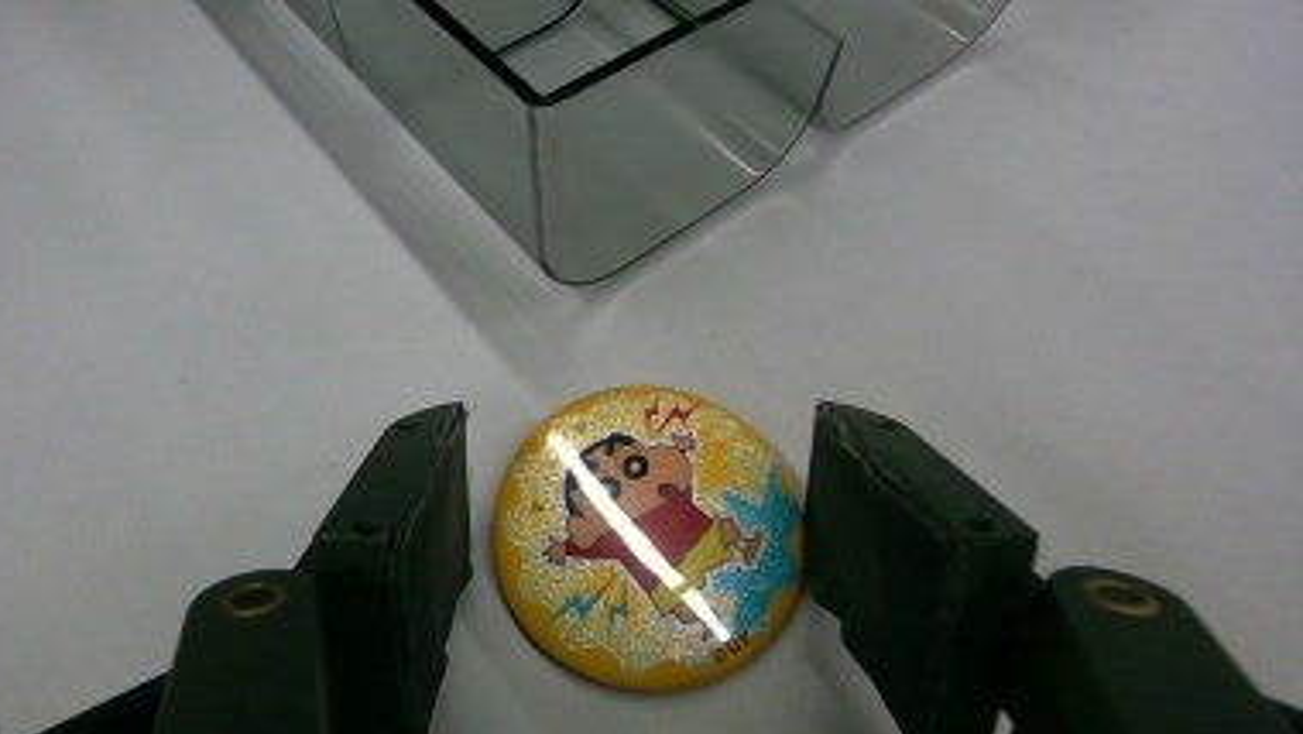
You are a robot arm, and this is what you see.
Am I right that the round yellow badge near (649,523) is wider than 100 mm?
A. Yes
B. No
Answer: B
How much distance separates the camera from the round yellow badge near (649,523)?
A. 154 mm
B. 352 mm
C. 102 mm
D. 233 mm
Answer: C
